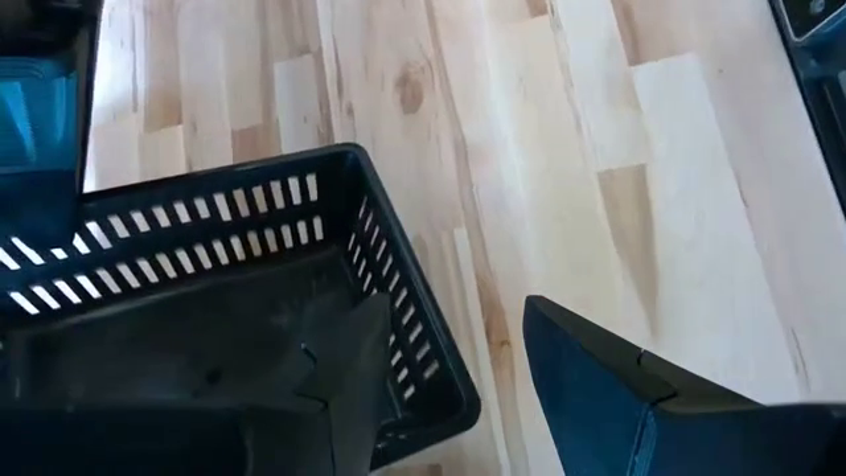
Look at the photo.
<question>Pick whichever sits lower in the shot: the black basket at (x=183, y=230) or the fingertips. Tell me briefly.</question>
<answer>In the shot, the fingertips appear lower than the black basket at (x=183, y=230).</answer>
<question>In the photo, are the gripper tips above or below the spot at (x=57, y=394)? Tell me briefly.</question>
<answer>In the photo, the gripper tips are above the spot at (x=57, y=394).</answer>
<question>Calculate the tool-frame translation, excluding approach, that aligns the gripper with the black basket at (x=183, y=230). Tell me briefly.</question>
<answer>Go 15.7 centimetres left and 2.5 centimetres down.</answer>
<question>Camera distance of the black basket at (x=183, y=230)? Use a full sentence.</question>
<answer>From where the picture was taken, the black basket at (x=183, y=230) is about 25.5 centimetres away.</answer>
